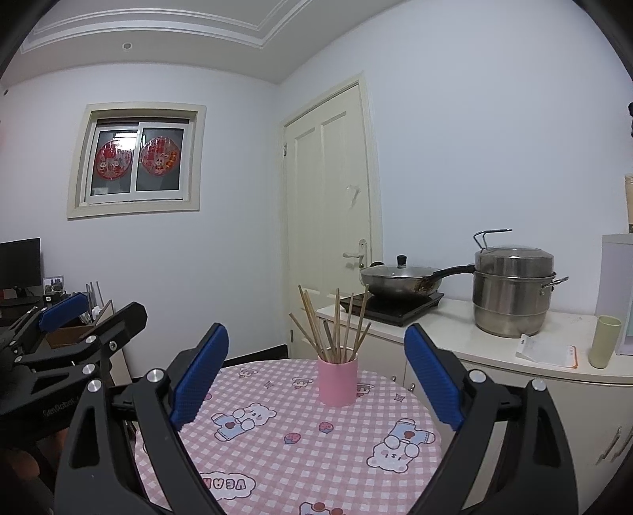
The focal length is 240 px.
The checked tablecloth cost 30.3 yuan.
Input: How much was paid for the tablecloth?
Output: The tablecloth cost 30.3 yuan.
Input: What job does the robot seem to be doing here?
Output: Possibly handling chopsticks at a table
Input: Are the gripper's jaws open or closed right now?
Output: They look open
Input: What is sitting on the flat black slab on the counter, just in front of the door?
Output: It is a frying pan with a glass lid and a long dark handle.
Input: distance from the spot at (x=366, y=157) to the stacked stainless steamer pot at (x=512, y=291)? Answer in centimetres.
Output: It's about 103 cm.
